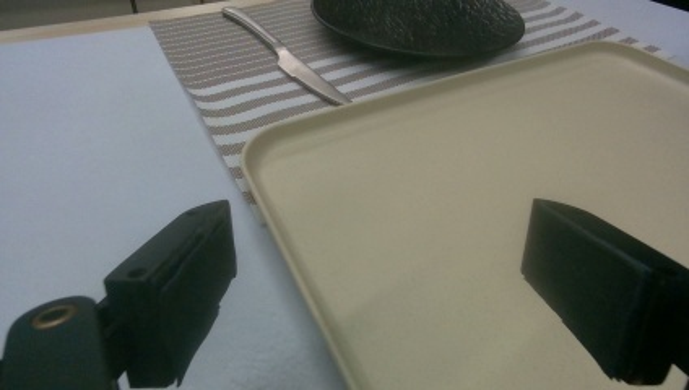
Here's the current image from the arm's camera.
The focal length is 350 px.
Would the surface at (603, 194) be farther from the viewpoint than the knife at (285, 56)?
nope

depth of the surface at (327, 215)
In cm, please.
approximately 19.4 cm

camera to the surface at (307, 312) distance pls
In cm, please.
approximately 15.8 cm

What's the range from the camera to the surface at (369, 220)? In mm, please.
approximately 194 mm

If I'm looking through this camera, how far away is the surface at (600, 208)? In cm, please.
approximately 21.7 cm

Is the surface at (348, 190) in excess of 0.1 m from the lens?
yep

